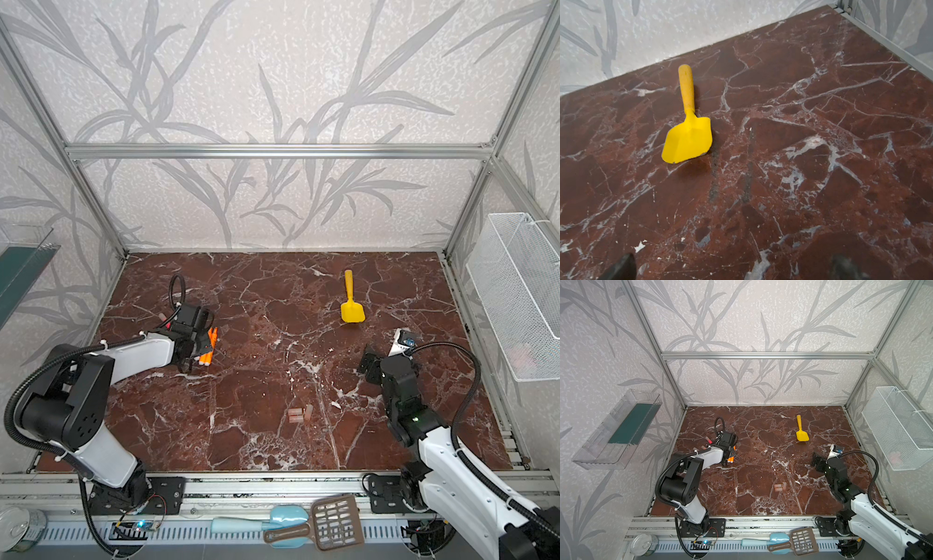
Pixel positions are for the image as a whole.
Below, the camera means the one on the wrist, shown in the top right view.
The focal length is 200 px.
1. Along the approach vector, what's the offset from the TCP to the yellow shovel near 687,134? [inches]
8.4 inches
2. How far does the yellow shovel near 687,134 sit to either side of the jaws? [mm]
60 millimeters left
